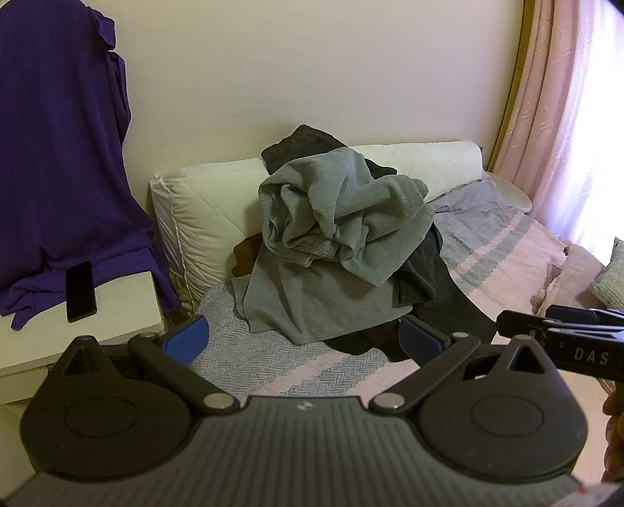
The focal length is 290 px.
Prompt: Now determine: the surface at (429, 75) or the surface at (272, 213), which is farther from the camera?
Response: the surface at (429, 75)

Prompt: From the plain cream wall at pixel (312, 70), how far is the surface at (403, 224)?
Response: 54.0 centimetres

Prompt: Give a pixel on the quilted white pillow, and its distance along the optical axis in centimetres.
Response: (195, 218), 66.3 centimetres

